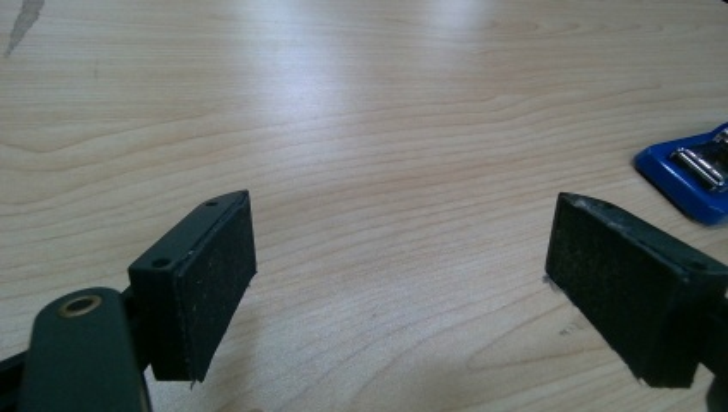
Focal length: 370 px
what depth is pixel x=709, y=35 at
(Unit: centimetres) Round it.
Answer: 37 centimetres
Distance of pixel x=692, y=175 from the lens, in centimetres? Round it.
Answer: 18 centimetres
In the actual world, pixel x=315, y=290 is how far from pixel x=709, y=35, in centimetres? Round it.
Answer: 49 centimetres
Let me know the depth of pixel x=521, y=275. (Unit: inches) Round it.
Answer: 5 inches
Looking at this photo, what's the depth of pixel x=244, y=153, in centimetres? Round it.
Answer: 15 centimetres
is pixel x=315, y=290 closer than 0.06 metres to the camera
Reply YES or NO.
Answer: NO
